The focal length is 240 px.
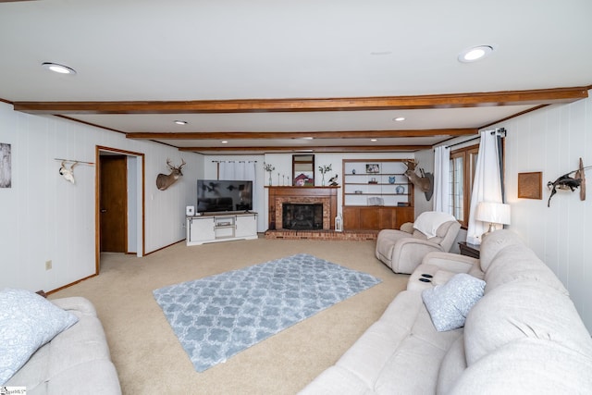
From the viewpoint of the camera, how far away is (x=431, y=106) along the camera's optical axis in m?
2.53

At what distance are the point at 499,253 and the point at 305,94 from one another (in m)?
2.17

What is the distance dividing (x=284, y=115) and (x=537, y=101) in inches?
104

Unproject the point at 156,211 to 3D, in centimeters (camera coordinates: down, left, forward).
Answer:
(30, 298, 512)

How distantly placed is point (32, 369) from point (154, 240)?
414 cm

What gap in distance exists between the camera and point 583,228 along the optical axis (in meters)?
2.27

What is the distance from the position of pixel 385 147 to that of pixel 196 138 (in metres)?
4.21

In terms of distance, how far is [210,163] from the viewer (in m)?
7.12

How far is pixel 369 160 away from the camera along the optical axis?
6.67 metres

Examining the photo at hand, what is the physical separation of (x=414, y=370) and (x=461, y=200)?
434 centimetres

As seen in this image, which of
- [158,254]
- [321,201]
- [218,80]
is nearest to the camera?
[218,80]

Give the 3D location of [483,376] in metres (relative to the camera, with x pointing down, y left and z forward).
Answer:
(0.50, -0.52, 0.67)

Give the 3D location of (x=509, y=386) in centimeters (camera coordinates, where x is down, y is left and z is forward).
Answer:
(48, -54, 61)

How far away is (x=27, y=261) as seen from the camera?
113 inches

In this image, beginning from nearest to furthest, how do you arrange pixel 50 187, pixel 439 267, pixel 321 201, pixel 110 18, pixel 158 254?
pixel 110 18 → pixel 439 267 → pixel 50 187 → pixel 158 254 → pixel 321 201

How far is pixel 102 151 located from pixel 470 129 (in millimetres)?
6124

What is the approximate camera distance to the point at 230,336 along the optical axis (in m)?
2.17

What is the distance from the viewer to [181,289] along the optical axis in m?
3.15

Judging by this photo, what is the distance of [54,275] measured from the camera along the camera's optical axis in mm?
3182

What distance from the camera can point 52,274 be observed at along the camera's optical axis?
10.4 ft

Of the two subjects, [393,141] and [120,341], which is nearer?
[120,341]

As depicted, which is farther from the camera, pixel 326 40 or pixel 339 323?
pixel 339 323
